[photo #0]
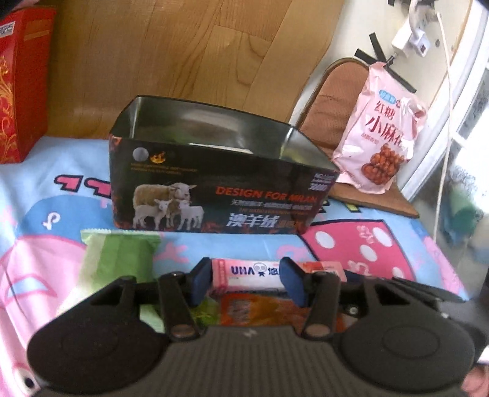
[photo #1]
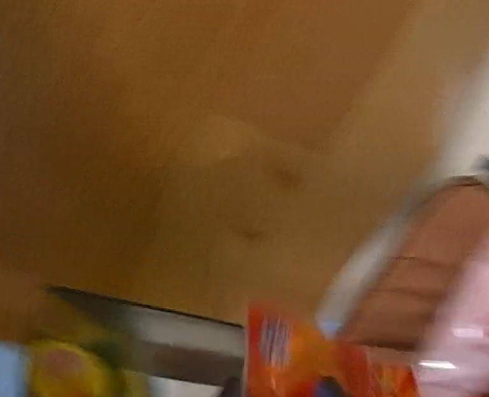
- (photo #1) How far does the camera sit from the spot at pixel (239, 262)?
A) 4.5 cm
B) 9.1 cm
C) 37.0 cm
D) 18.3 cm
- C
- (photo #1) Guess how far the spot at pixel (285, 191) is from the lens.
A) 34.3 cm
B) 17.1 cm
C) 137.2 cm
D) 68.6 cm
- A
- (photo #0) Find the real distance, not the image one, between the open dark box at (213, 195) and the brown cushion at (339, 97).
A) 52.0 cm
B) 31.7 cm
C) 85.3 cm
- B
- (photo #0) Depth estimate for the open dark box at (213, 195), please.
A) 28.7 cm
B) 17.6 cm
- B
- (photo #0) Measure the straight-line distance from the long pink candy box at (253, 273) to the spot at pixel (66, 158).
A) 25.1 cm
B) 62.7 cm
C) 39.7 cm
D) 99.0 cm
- A
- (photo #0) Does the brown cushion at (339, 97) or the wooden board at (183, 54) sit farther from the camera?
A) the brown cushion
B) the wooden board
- A
